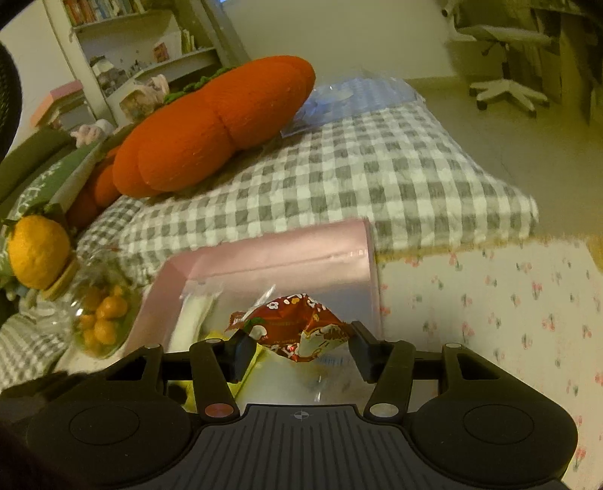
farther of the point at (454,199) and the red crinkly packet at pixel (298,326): point at (454,199)
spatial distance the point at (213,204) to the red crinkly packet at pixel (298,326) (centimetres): 26.2
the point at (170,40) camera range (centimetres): 142.0
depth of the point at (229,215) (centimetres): 32.8
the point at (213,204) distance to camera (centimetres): 34.2
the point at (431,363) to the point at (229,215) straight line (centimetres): 29.1
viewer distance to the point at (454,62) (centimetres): 142.1
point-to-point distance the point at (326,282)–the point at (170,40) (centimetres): 222.3
